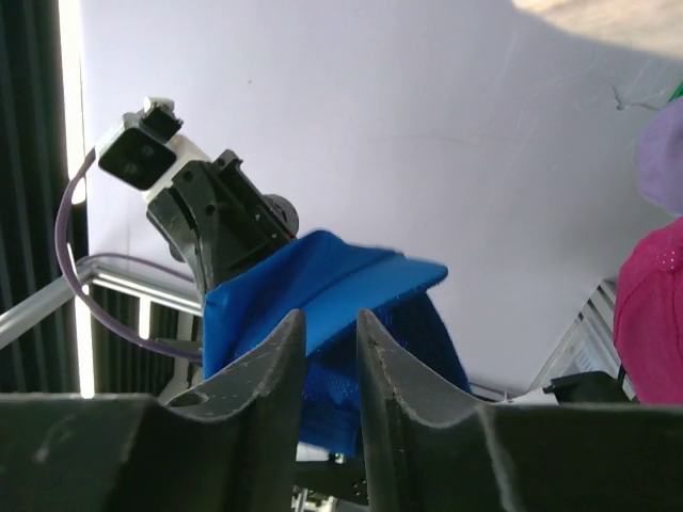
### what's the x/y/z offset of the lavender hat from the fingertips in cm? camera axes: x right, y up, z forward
(30.7, 12.6, 24.4)

